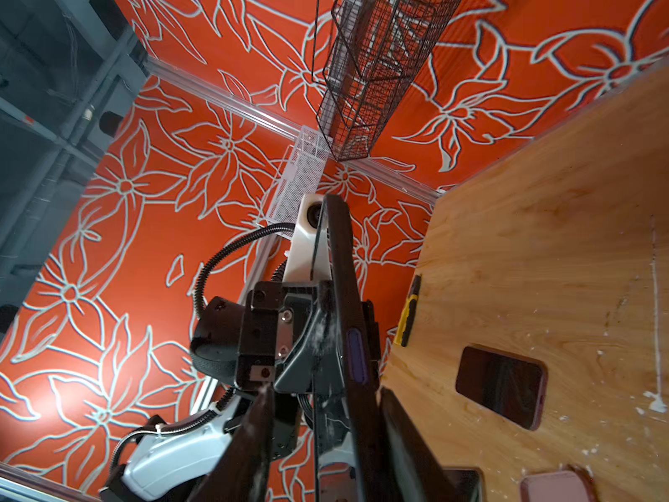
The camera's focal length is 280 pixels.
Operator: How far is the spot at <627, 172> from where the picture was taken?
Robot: 0.338 metres
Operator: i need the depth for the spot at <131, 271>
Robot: 0.738 metres
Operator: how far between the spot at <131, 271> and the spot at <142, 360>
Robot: 0.221 metres
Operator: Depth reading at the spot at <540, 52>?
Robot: 0.415 metres
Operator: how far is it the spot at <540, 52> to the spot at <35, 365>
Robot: 1.200 metres
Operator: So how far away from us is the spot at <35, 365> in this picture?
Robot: 0.678 metres
